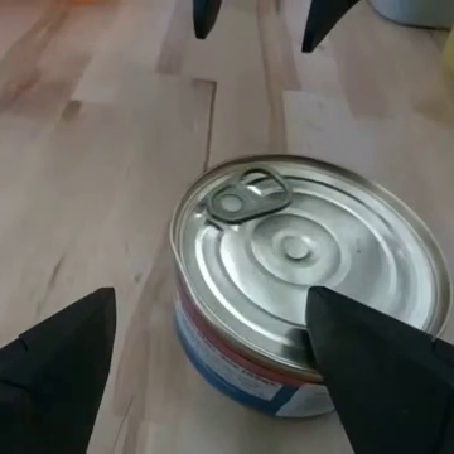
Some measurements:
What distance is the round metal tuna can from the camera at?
The camera is 13.2 cm from the round metal tuna can.
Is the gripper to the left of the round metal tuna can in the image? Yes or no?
Yes.
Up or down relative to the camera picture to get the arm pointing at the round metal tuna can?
Up, as the camera sees it.
